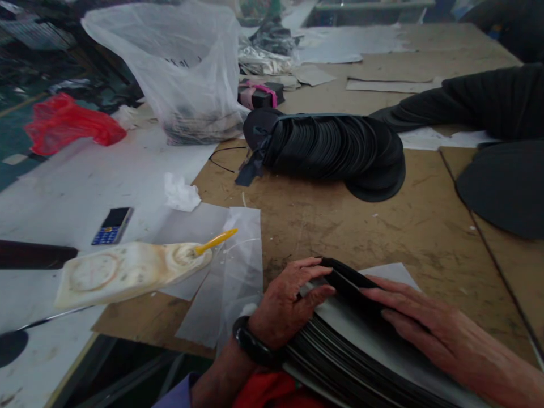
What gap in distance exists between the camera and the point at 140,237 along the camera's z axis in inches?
18.71

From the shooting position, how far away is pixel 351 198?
0.443m

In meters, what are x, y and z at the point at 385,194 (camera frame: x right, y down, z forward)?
(0.293, -0.032, 0.429)

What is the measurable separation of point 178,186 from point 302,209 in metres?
0.308

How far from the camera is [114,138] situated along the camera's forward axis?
699 millimetres

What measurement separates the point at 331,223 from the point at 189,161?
0.517 metres

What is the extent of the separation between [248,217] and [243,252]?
10.4 cm

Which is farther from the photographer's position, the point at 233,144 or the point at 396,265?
the point at 233,144

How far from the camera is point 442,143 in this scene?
0.502 m

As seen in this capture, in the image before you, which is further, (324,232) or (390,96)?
(390,96)

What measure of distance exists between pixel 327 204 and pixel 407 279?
0.259m

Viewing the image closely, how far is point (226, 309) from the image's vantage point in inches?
13.70

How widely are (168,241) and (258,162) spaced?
1.122ft

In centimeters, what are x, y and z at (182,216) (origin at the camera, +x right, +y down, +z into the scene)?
(-23.2, 4.3, 48.8)

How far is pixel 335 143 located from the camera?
1.261 feet

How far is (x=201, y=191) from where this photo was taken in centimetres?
52.2

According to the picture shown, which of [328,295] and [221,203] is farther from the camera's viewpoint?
[221,203]

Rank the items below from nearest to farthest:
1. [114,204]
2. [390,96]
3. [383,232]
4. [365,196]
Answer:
1. [383,232]
2. [365,196]
3. [114,204]
4. [390,96]

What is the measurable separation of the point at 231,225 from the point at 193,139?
1.383 ft

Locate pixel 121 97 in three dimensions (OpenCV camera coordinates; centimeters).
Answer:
(-65.6, -62.2, 83.2)

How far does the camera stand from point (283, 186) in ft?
1.623

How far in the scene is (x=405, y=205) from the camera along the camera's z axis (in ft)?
1.363

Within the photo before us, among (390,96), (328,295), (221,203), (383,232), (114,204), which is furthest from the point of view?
(390,96)
